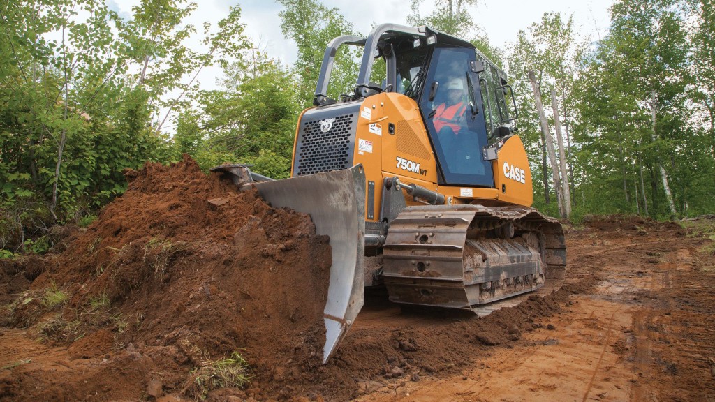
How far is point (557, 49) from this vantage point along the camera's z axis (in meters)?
25.7

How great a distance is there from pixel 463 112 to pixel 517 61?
24603 millimetres

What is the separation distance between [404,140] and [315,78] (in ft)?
60.2

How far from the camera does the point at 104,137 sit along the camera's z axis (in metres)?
7.45

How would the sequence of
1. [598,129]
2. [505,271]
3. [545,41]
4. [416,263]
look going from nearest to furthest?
[416,263], [505,271], [598,129], [545,41]

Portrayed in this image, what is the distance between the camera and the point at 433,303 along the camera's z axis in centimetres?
423

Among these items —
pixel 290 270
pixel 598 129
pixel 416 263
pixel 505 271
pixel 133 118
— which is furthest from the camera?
pixel 598 129

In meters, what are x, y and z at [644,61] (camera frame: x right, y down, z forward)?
(13.80, -6.72, 22.42)

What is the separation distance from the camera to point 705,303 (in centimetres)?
556

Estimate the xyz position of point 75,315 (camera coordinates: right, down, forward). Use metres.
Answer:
(-2.02, 0.82, 3.34)

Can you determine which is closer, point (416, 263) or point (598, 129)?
point (416, 263)

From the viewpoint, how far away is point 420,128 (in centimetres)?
518

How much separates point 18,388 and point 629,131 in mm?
21982

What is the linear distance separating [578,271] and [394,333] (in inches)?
245

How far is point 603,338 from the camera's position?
4.21 m

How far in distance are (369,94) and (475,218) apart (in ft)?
5.58

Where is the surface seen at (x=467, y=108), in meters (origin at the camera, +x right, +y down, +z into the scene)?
(1.35, -1.13, 5.72)

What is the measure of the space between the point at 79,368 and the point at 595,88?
23921 mm

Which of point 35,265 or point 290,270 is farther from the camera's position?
point 35,265

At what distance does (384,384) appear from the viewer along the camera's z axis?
2.97m

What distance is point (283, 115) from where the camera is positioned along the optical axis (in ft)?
41.8

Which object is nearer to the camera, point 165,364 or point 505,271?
point 165,364

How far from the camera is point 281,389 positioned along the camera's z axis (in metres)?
2.73
